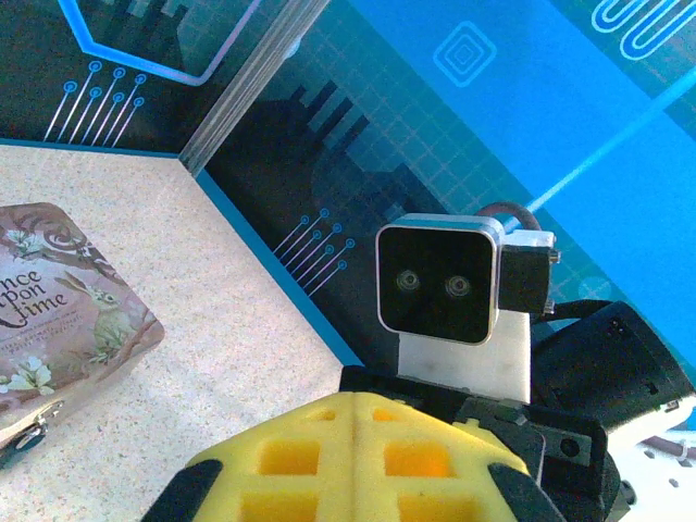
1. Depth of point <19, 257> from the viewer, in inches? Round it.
14 in.
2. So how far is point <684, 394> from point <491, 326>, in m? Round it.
0.11 m.
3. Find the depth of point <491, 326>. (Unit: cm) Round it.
14 cm.
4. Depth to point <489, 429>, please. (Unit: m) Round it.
0.13 m.
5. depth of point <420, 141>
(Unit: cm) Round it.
70 cm.
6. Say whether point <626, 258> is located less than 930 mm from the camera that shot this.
Yes.
